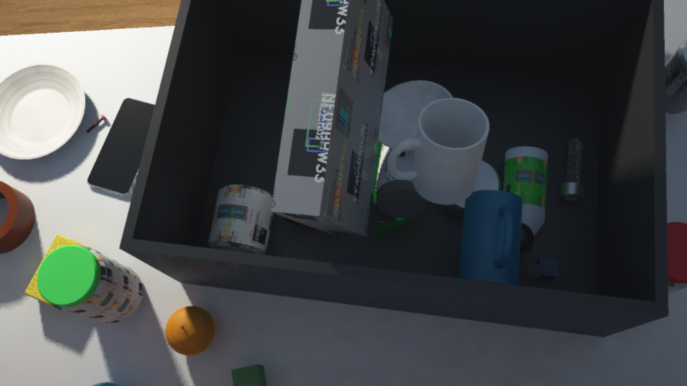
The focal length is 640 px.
Query: Which is closest to the camera between pixel (563, 185) and the box near (333, 115)?
Result: The box near (333, 115).
Query: the depth at the mug near (438, 162) in metres?
Result: 0.721m.
Query: Judge whether pixel (244, 53) lies more than 2m away from the camera. (yes/no)
Result: No.
Query: Tell me if pixel (307, 123) is beyond 0.4m from the camera. (yes/no)
Result: Yes.
Query: What's the distance from my viewpoint to the bottle near (527, 182) in metres?
Result: 0.883m.
Query: Estimate, in the real 3D scene, the distance from the mug near (438, 162) to the box near (333, 115). Answer in metres.
Result: 0.143m.
Query: Which would the camera see as farther away: pixel (177, 206) or pixel (390, 75)?
Result: Pixel (390, 75).
Query: Looking at this photo, what's the depth of pixel (411, 19) in metres?
Result: 0.898m.
